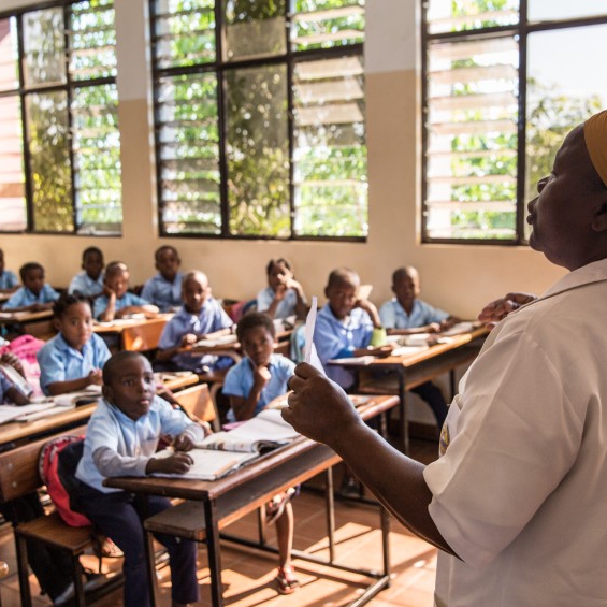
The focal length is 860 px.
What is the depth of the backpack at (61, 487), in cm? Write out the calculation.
Endpoints: (66, 435), (73, 527)
True span ≈ 31.3 cm
Span in the image = √((73 − 66)² + (527 − 435)²) = 92 px
Depth = focal length × true span ÷ span in the image = 860 × 31.3 ÷ 92 = 292.6 cm
